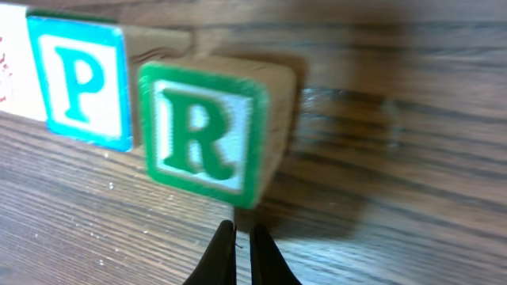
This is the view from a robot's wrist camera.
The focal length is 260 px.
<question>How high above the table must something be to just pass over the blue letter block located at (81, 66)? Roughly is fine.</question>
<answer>3 centimetres.</answer>
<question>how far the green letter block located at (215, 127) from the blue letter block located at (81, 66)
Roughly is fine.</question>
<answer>4 centimetres.</answer>
